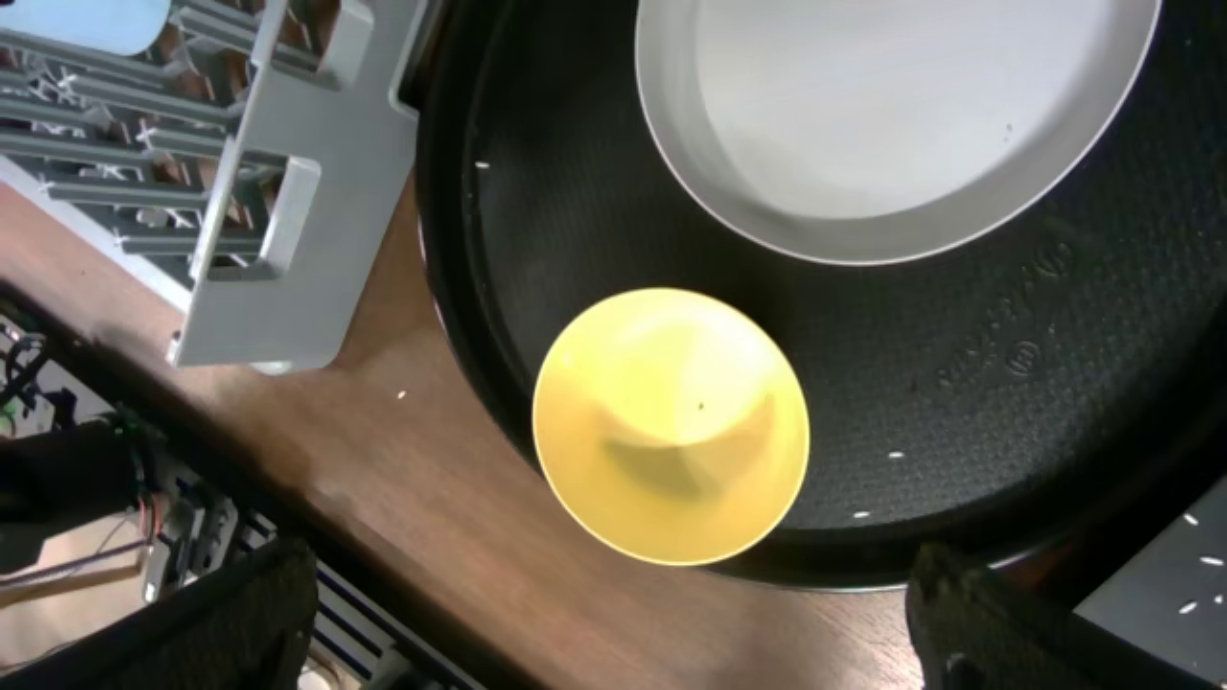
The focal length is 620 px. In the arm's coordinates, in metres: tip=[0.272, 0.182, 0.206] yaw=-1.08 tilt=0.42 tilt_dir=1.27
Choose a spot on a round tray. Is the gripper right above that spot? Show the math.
Round tray: at (1007, 361)
Spot straight below the gripper: (743, 363)
Offset right in the picture ≈ 0.109 m
Offset up in the picture ≈ 0.006 m
Picture right, in the arm's axes = (cos(yaw), sin(yaw)) = (cos(-1.08), sin(-1.08)) = (0.471, -0.882)
Picture up, in the arm's axes = (-sin(yaw), cos(yaw)) = (0.882, 0.471)
Move = offset right × picture right + offset up × picture up = 0.109 × (0.471, -0.882) + 0.006 × (0.882, 0.471) = (0.057, -0.093) m
Target = tip + move = (0.272, 0.182) + (0.057, -0.093) = (0.329, 0.089) m
Length of the move = √(0.057² + (-0.093)²) = 0.109 m
Lined up (within 0.02 m)? 0.109 ≥ 0.02, so no
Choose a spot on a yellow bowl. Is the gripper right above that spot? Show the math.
Yellow bowl: at (671, 420)
Spot straight below the gripper: (743, 363)
Offset right in the picture ≈ -0.035 m
Offset up in the picture ≈ -0.031 m
Picture right, in the arm's axes = (cos(yaw), sin(yaw)) = (cos(-1.08), sin(-1.08)) = (0.471, -0.882)
Picture up, in the arm's axes = (-sin(yaw), cos(yaw)) = (0.882, 0.471)
Move = offset right × picture right + offset up × picture up = -0.035 × (0.471, -0.882) + (-0.031) × (0.882, 0.471) = (-0.044, 0.016) m
Target = tip + move = (0.272, 0.182) + (-0.044, 0.016) = (0.228, 0.198) m
Length of the move = √((-0.044)² + 0.016²) = 0.047 m
Lined up (within 0.02 m)? 0.047 ≥ 0.02, so no
